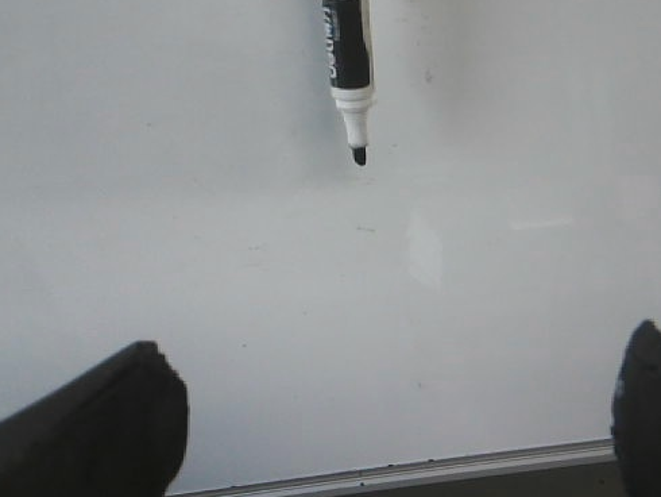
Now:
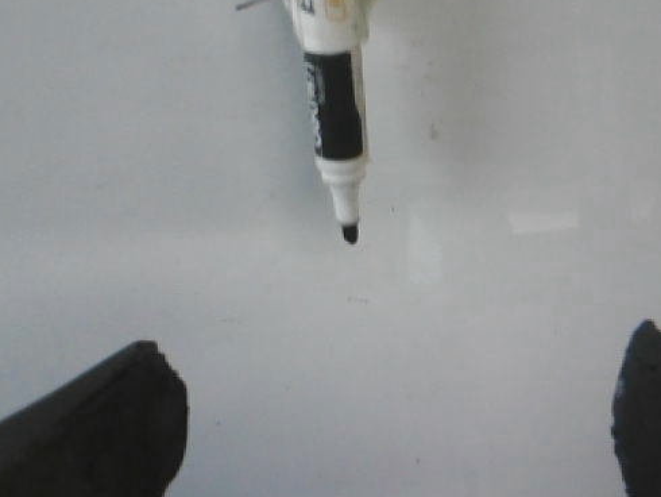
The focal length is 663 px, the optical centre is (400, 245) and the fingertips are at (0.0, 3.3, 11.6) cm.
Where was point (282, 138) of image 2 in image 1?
[301, 81]
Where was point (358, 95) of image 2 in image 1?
[365, 33]
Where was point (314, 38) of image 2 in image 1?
out of view
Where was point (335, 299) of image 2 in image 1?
[345, 230]
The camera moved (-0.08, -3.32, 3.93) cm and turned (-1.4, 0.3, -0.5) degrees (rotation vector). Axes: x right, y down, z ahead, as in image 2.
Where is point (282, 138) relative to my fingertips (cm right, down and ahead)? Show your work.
Match in image 1: (301, 81)
Lens distortion: small
With the camera's turn undone = (301, 81) rotated by (1.4, -0.3, 0.5) degrees = (298, 63)
Shift in y = 63 - 138 = -75 px
Pixels from centre = 63 - 245 = -182 px
Depth = (focal length * move down - pixels from centre * move ahead) / shift = (663 * (-3.32) - (-182) * 3.93) / (-75) = (-2201.16 - (-715.26)) / (-75) = -1485.9 / (-75) = 19.8 cm
Right of the camera = (x - centre x) * depth / focal length = (282 - 400) * 19.8 / 663 = -3.5 cm
Down from the camera = (y - centre y) * depth / focal length = (138 - 245) * 19.8 / 663 = -3.2 cm
Offset = (right, down, depth) - fingertips = (-3.5, -3.2, 19.8) - (0.0, 3.3, 11.6) = (-3.5, -6.5, 8.2) cm
Between the fingers? no
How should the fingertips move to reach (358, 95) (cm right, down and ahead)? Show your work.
Match in image 1: (365, 33)
Lens distortion: small
With the camera's turn undone = (365, 33) rotated by (1.4, -0.3, 0.5) degrees = (363, 15)
Shift in y = 15 - 95 = -80 px
Pixels from centre = 15 - 245 = -230 px
Depth = (focal length * move down - pixels from centre * move ahead) / shift = (663 * (-3.32) - (-230) * 3.93) / (-80) = (-2201.16 - (-903.9)) / (-80) = -1297.26 / (-80) = 16.2 cm
Right of the camera = (x - centre x) * depth / focal length = (358 - 400) * 16.2 / 663 = -1.0 cm
Down from the camera = (y - centre y) * depth / focal length = (95 - 245) * 16.2 / 663 = -3.7 cm
Offset = (right, down, depth) - fingertips = (-1.0, -3.7, 16.2) - (0.0, 3.3, 11.6) = (-1.0, -7.0, 4.6) cm
Between the fingers? no
